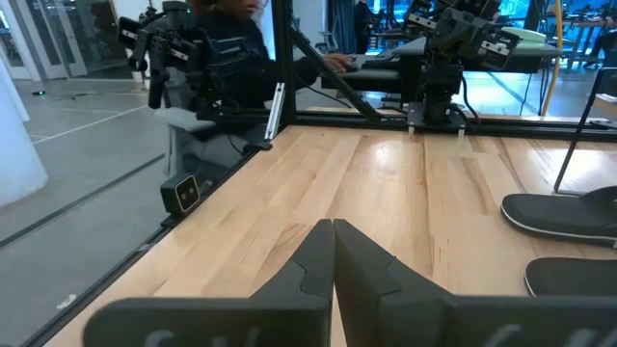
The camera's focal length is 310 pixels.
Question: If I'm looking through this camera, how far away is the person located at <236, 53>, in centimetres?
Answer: 96.3 cm

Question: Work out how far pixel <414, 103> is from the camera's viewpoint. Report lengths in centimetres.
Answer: 83.8 cm

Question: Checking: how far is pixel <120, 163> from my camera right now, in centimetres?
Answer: 264.6 cm

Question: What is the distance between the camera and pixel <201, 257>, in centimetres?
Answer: 37.4 cm

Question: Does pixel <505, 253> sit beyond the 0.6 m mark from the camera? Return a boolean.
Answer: False

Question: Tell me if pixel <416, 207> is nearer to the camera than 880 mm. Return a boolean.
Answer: True

